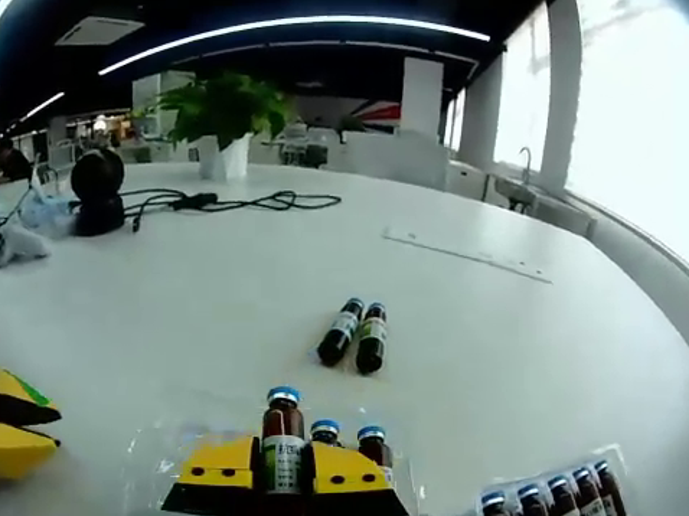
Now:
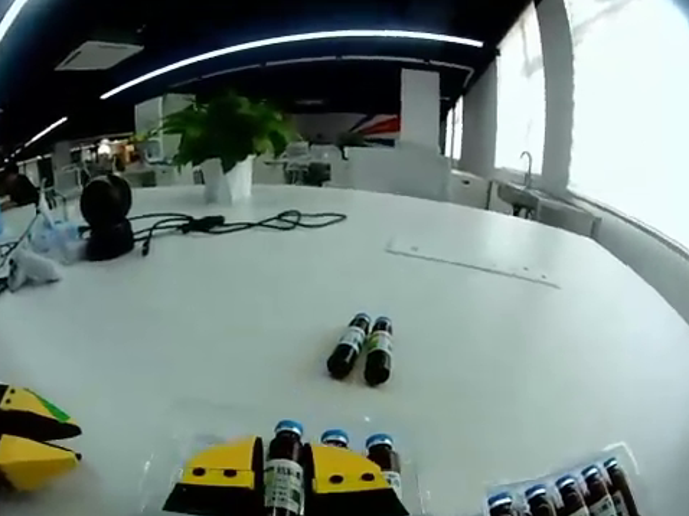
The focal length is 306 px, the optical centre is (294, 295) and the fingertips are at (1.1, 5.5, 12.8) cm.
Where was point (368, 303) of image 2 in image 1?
[361, 288]
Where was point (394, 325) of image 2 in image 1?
[387, 311]
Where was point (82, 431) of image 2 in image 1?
[62, 416]
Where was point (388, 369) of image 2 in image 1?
[380, 357]
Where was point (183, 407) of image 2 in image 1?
[171, 394]
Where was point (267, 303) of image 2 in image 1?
[258, 284]
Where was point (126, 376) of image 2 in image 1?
[111, 358]
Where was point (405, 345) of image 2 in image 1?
[398, 333]
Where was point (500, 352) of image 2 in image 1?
[495, 345]
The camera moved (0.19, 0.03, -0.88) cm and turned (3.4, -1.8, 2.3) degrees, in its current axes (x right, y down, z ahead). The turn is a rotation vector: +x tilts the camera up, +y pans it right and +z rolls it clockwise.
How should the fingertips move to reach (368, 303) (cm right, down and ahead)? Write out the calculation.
Same point in image 1: (361, 288)
Lens distortion: small
With the camera's turn undone = (361, 288) rotated by (-3.4, 1.8, -2.3) degrees = (371, 303)
Disparity in x = 371 - 368 = 3 px, too small to triangulate
Estimated depth ~ 31.2 cm
Right of the camera ~ 7.7 cm
Down from the camera ~ 0.9 cm
Offset = (right, down, depth) - fingertips = (7.7, 0.9, 31.2) - (1.1, 5.5, 12.8) = (6.6, -4.6, 18.4) cm
Would the fingertips close on that exact spot? no
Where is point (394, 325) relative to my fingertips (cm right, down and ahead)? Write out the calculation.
Same point in image 1: (387, 311)
Lens distortion: small
With the camera's turn undone = (387, 311) rotated by (-3.4, 1.8, -2.3) degrees = (399, 326)
Disparity in x = 399 - 394 = 5 px, too small to triangulate
Estimated depth ~ 27.4 cm
Right of the camera ~ 9.3 cm
Down from the camera ~ 2.8 cm
Offset = (right, down, depth) - fingertips = (9.3, 2.8, 27.4) - (1.1, 5.5, 12.8) = (8.2, -2.7, 14.6) cm
Would the fingertips close on that exact spot? no
